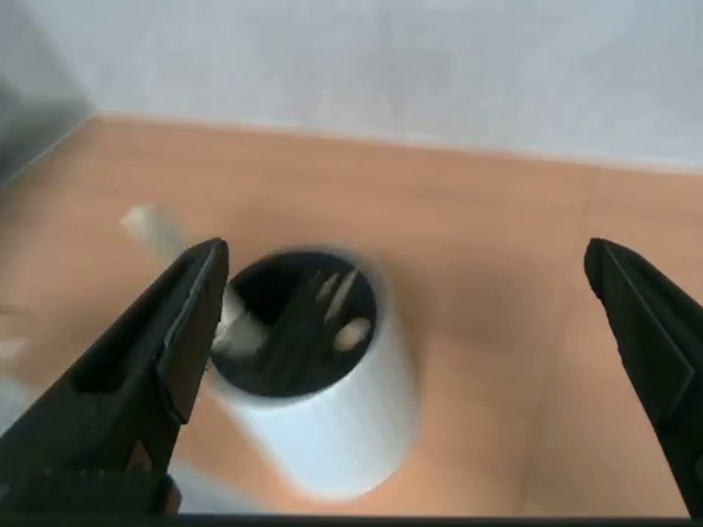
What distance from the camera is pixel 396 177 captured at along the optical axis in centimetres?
78.5

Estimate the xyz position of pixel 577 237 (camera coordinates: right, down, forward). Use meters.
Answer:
(0.311, -0.035, 0.638)

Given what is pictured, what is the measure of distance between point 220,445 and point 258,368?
0.728ft

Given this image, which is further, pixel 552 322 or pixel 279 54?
pixel 279 54

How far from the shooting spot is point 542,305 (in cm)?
57.8

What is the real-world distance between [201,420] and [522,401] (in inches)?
14.32

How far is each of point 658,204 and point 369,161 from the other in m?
0.444

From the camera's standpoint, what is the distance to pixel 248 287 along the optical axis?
41.3 centimetres

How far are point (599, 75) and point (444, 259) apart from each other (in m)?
0.310

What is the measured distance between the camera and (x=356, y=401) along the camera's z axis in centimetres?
36.8

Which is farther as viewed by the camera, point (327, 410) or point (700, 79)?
point (700, 79)

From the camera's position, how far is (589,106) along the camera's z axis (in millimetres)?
625

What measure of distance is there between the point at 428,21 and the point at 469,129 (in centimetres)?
17.4

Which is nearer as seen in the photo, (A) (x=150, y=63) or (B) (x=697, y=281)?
(B) (x=697, y=281)

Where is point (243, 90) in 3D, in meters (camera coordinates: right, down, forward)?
(-0.197, -0.320, 0.885)

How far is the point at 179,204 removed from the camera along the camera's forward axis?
909 mm

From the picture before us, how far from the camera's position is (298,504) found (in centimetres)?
47.6

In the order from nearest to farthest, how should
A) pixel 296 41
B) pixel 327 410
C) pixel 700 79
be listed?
pixel 327 410
pixel 700 79
pixel 296 41

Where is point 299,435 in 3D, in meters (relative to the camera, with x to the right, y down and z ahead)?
(-0.040, 0.133, 0.370)

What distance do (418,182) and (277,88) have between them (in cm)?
30.9

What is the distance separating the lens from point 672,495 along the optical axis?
1.273 feet

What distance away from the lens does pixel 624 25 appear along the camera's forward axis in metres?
0.537

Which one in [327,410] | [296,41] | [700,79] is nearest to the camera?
[327,410]
